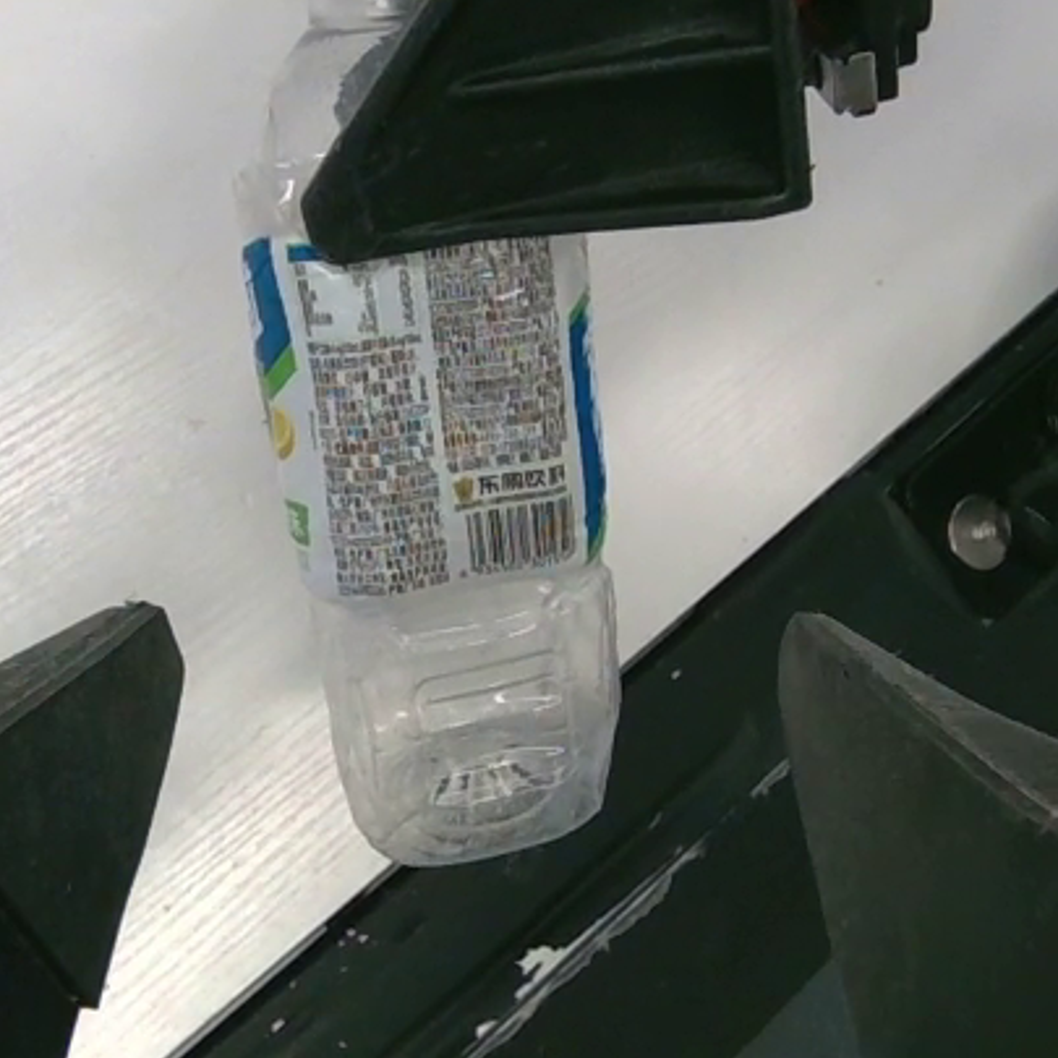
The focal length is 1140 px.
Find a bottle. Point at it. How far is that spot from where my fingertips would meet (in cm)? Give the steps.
Where the fingertips would meet: pixel (473, 632), depth ≈ 14.9 cm
Bottle: pixel (421, 348), depth ≈ 19.6 cm
Ahead = object depth − fingertip depth = 19.6 − 14.9 = 4.7 cm
Right of the fingertips ≈ -1.0 cm
Down from the fingertips ≈ -4.4 cm
Straight-line distance = √(ahead² + right² + down²) = √(4.7² + (-1.0)² + (-4.4)²) = 6.5 cm
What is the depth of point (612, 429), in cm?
41.6
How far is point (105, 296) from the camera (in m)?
0.366
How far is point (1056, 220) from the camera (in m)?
0.485
